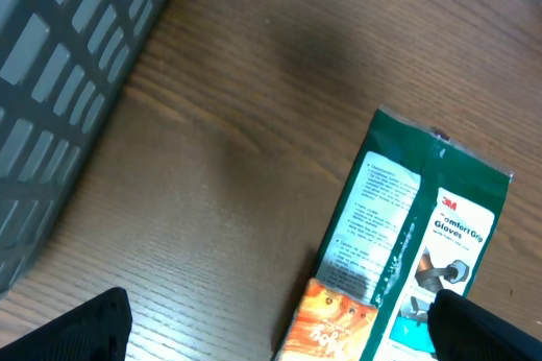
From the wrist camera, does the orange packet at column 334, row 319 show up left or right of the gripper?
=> Compared with the jaws, the orange packet at column 334, row 319 is off to the right.
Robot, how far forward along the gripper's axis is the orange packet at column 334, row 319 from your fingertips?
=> In the pointing direction, the distance still to close between the jaws and the orange packet at column 334, row 319 is 9.9 centimeters.
